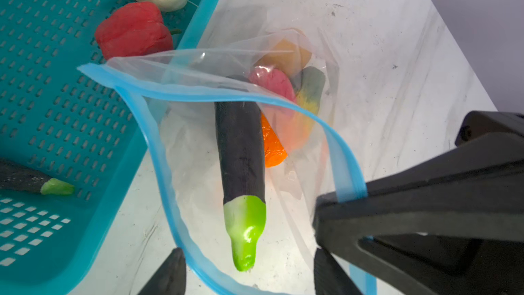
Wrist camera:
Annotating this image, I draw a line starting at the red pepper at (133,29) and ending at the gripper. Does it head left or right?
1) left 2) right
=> 2)
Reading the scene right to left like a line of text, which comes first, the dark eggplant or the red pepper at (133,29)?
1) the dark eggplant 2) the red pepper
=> 1)
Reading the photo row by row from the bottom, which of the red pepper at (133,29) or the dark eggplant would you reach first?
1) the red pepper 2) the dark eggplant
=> 2)
